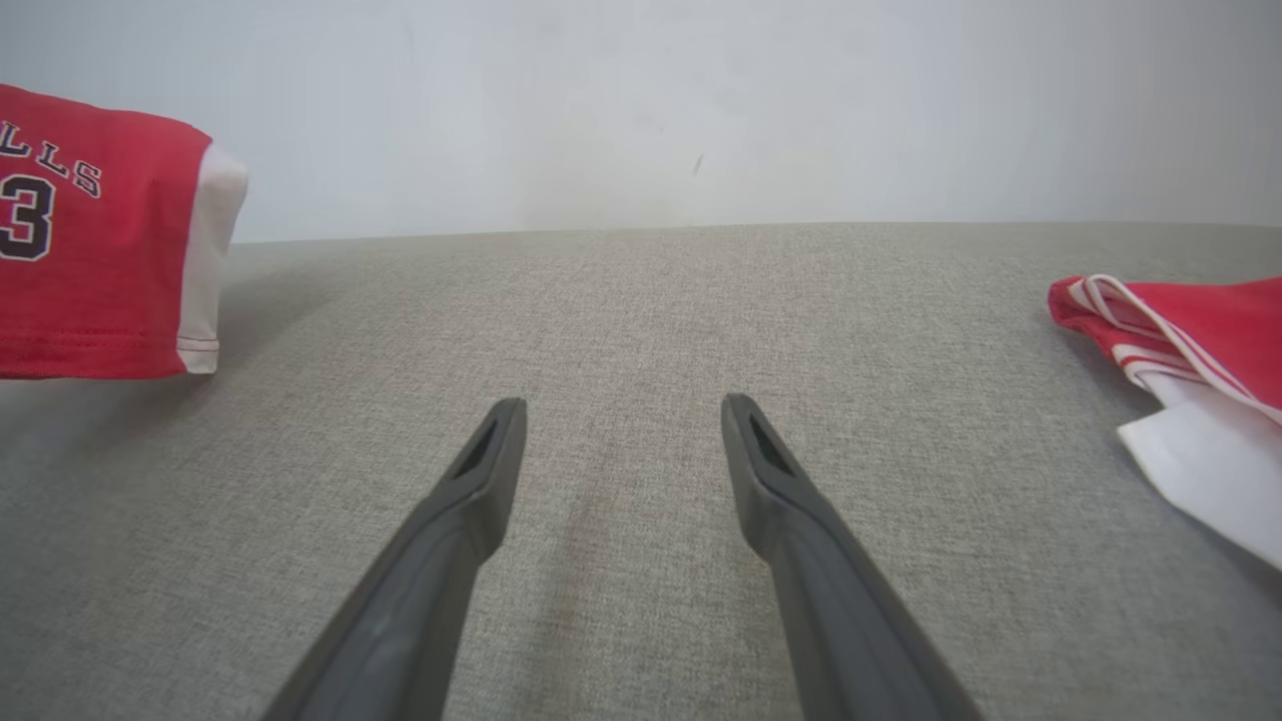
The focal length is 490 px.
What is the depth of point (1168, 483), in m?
0.127
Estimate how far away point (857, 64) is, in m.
0.375
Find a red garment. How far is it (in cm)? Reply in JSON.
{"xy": [1186, 331], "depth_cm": 14.5}
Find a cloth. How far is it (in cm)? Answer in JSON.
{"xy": [122, 188], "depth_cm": 17.1}
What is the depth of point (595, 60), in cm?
41.4
